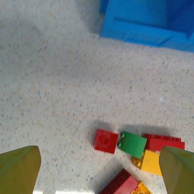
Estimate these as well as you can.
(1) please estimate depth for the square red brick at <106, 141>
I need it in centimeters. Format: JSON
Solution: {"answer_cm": 24.2}
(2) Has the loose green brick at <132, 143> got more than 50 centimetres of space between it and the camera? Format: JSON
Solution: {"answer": false}
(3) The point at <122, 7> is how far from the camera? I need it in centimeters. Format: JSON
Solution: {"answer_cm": 29.8}
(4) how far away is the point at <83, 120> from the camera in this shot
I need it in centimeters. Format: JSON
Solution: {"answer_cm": 26.0}
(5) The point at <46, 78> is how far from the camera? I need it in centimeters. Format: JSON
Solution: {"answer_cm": 25.7}
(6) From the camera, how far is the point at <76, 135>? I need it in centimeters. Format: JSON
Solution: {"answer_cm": 25.5}
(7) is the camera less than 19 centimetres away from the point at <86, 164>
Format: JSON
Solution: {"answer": false}
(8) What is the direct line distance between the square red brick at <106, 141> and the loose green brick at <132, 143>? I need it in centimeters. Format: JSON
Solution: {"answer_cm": 4.1}
